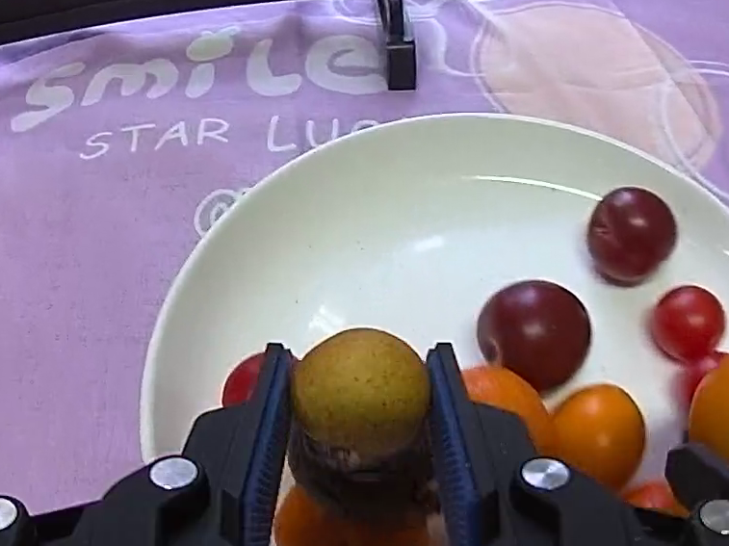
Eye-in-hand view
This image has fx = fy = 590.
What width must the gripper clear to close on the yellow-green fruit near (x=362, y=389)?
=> 2.6 centimeters
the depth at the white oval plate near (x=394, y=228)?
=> 25.6 centimeters
